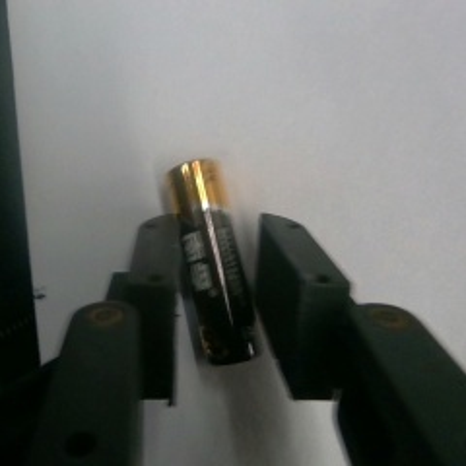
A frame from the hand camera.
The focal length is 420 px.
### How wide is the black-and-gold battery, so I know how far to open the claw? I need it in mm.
12 mm.

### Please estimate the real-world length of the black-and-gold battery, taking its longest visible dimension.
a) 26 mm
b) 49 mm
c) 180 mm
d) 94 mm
b)

